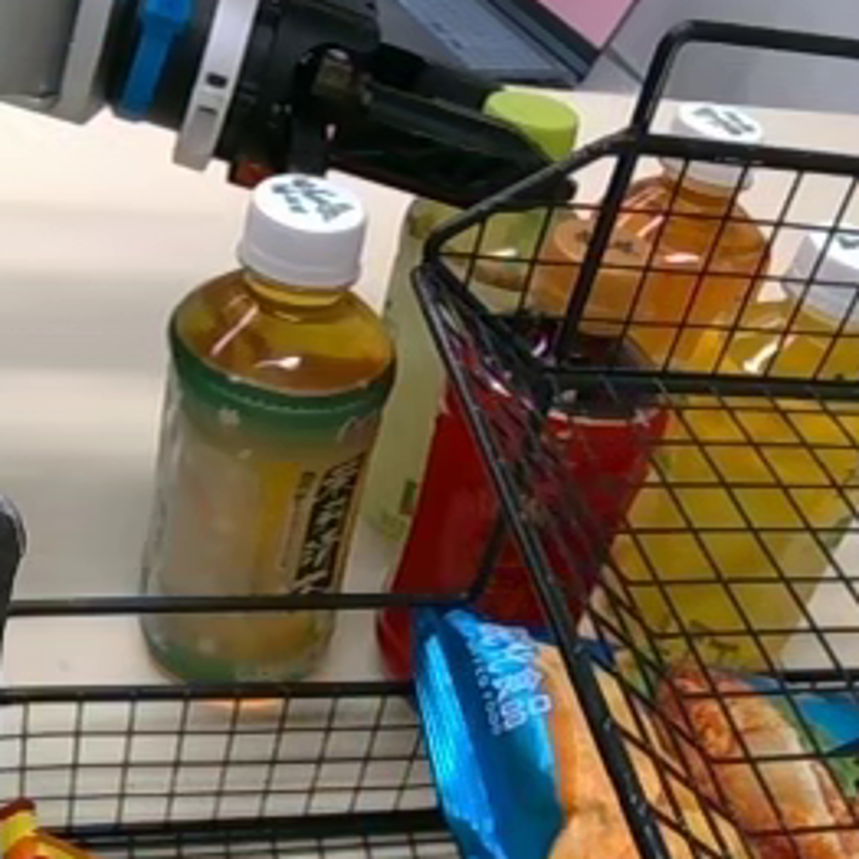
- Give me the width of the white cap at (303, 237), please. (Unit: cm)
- 2.8cm
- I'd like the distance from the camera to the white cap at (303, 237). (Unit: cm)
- 29.6cm
